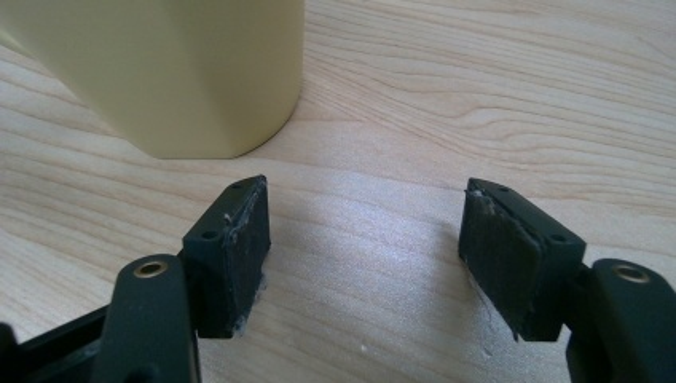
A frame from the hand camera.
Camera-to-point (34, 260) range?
10.5 cm.
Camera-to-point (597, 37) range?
15.5 cm.
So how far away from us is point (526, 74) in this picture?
14.4 cm.
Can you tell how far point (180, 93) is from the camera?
9.1 cm.
